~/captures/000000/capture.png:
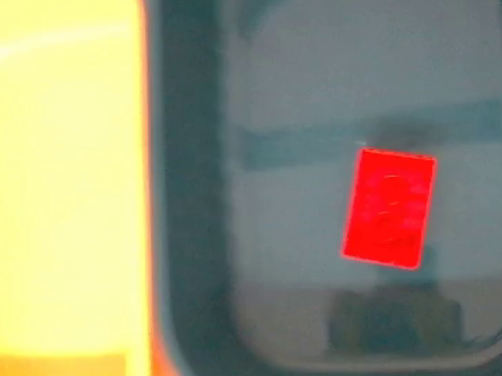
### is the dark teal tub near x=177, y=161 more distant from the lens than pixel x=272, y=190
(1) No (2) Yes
1

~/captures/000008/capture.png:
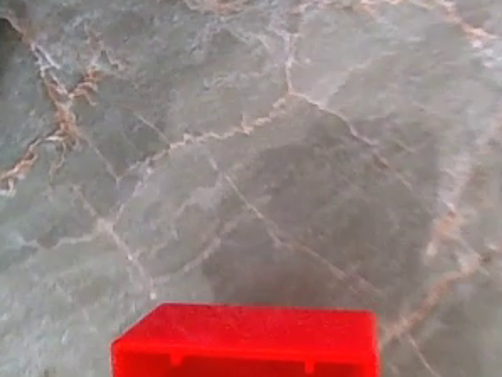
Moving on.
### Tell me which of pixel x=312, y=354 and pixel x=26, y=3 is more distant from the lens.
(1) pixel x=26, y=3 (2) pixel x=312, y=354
1

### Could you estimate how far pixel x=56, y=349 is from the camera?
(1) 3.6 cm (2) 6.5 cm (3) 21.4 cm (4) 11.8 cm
4

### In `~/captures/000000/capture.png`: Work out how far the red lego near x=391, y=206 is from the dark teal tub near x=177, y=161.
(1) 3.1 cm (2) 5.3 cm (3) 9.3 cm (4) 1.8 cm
3

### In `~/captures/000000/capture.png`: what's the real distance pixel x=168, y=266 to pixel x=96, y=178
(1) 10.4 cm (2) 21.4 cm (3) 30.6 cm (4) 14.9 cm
1

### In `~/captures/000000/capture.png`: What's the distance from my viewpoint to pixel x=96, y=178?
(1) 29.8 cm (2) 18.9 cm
1

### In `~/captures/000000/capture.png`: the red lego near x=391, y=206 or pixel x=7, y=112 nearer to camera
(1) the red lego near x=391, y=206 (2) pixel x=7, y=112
1

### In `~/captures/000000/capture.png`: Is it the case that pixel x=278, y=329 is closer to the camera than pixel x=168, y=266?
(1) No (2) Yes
1

